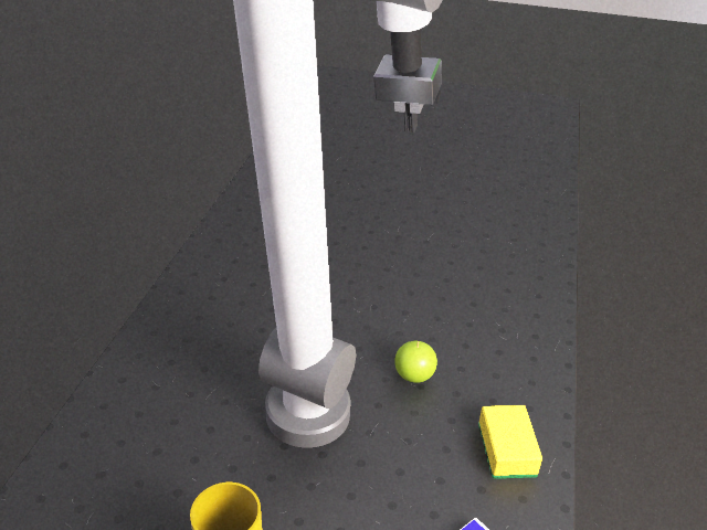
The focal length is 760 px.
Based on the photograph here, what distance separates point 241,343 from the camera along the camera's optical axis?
3.997ft

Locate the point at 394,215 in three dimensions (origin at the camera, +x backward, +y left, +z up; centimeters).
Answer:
(-153.5, -8.4, 10.0)

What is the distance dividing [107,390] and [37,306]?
1.403 meters

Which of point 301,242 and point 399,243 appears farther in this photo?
point 399,243

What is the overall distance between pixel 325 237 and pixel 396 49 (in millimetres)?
305

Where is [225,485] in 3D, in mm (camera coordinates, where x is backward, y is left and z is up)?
(-888, 149, -258)

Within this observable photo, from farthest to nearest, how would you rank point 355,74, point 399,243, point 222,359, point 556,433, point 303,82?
point 355,74
point 399,243
point 222,359
point 556,433
point 303,82

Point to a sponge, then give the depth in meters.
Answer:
(509, 442), 1.025 meters

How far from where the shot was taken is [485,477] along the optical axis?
1.025 metres

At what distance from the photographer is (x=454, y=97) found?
6.566 feet

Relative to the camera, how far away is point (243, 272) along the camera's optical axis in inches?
53.89

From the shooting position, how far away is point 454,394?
3.758ft

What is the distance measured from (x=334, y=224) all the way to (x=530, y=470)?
66.2cm

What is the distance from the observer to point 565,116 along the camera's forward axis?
6.344ft

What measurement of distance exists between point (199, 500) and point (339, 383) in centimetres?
24.7

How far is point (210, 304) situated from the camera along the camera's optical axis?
129.4 centimetres

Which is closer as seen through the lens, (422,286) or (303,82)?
(303,82)

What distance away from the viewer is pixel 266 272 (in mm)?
1371
